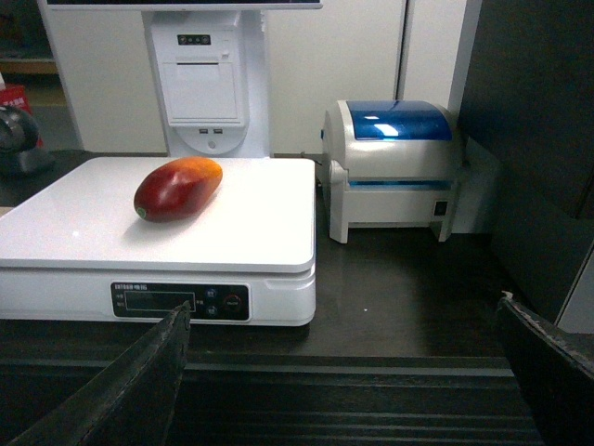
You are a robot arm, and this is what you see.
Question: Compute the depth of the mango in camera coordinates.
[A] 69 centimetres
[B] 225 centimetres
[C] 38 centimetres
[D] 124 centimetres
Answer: C

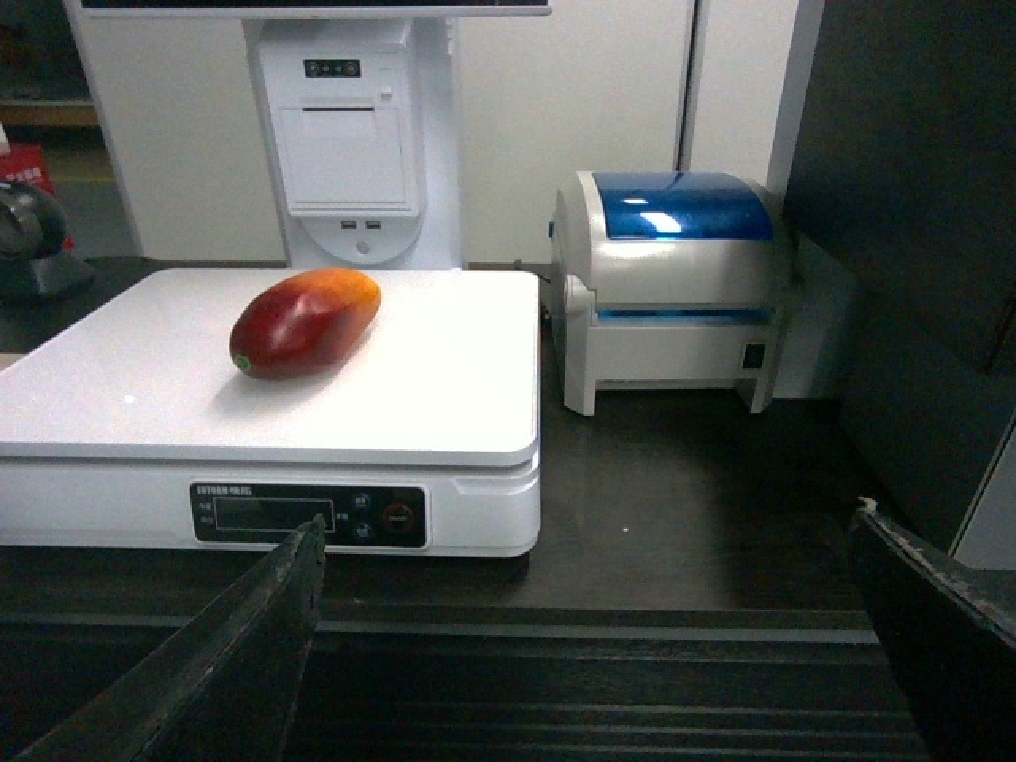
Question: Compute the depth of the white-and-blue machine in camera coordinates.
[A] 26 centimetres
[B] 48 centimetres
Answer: B

